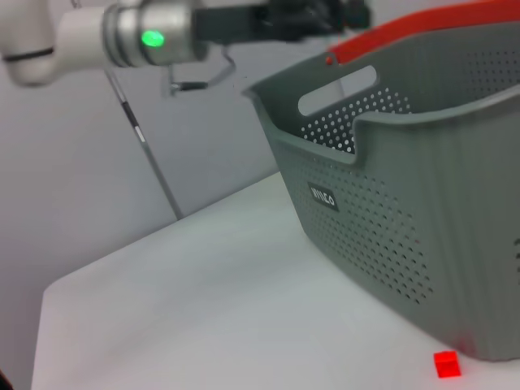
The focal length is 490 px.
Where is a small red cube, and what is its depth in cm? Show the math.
Location: (445, 363)
Edges: (435, 366), (459, 363)
Size in pixels = √((459 − 435)² + (366 − 363)²) = 24 px
Real size ≈ 1.7 cm
Depth = focal length × real size / size in pixels = 490 × 1.7 / 24 = 34.7 cm
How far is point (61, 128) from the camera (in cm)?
75.8
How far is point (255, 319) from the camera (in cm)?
51.5
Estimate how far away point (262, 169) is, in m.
0.89
